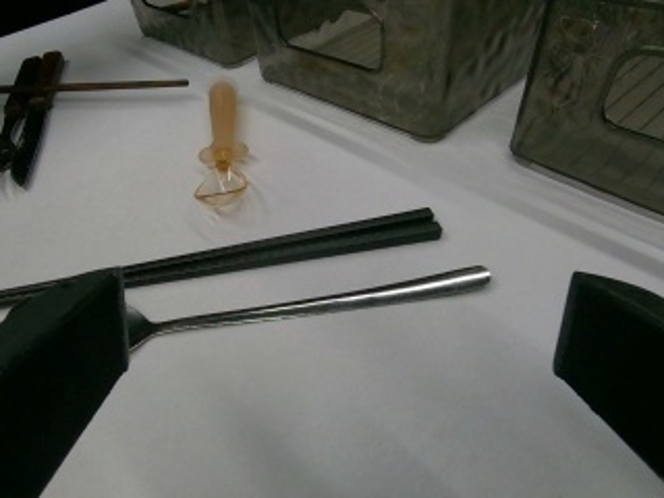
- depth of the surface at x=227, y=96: 290 millimeters
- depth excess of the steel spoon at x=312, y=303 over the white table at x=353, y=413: 31 millimeters
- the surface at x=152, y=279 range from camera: 194 millimeters
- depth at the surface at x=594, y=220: 198 millimeters
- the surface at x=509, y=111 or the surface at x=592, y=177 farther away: the surface at x=509, y=111
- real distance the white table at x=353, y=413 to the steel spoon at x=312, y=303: 47 millimeters
